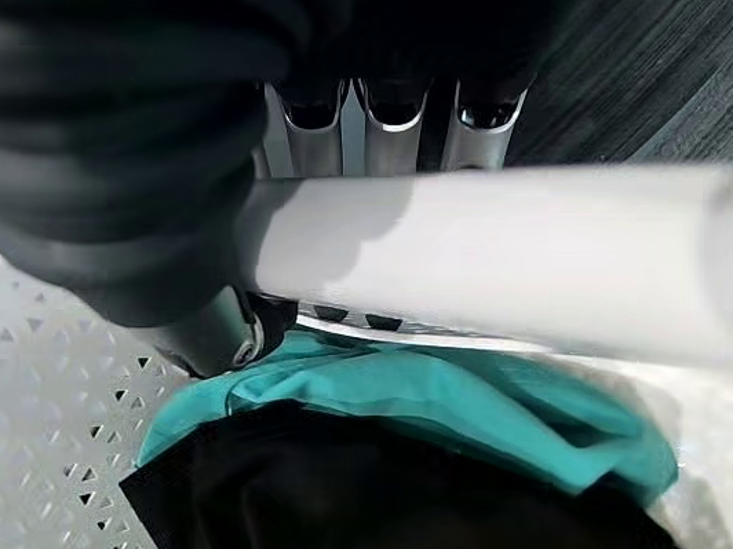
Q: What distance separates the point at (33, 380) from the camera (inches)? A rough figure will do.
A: 6
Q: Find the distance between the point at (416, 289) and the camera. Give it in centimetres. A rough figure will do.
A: 9
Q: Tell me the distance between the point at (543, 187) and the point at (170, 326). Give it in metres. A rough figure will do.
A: 0.07
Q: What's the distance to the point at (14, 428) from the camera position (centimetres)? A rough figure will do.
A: 15
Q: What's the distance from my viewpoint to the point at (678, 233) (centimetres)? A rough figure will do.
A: 7
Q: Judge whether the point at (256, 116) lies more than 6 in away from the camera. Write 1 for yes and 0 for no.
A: 0
